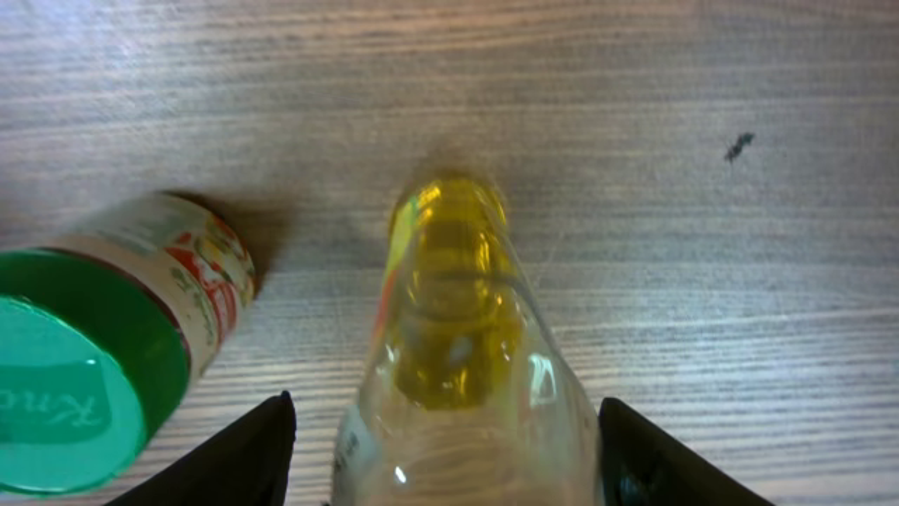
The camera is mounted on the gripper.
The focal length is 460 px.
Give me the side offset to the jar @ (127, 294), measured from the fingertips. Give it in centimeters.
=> Left: 8.6 centimeters
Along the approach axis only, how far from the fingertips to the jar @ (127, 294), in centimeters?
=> 3.4 centimeters
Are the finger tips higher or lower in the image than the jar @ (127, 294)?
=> Lower
